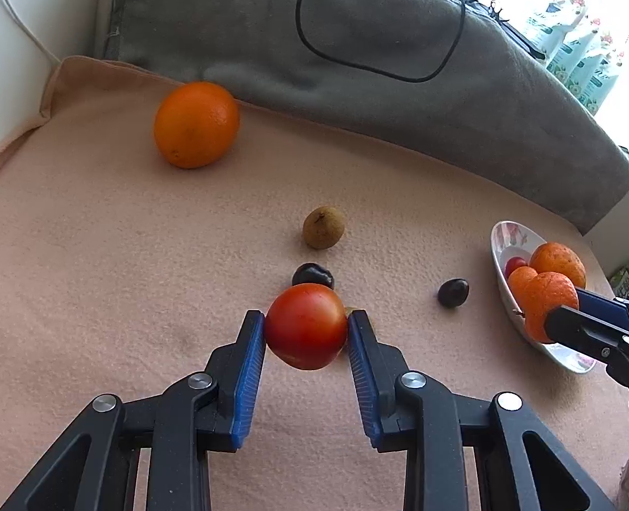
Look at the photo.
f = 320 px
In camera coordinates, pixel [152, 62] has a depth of 9.8in.
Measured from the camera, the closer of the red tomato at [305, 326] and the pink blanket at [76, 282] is the red tomato.
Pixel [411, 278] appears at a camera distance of 9.2in.
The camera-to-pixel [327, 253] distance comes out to 8.8in.
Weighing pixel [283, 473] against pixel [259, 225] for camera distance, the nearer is pixel [283, 473].
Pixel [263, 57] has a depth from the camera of 10.3in.
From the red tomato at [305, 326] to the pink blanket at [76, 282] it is 5.1in.
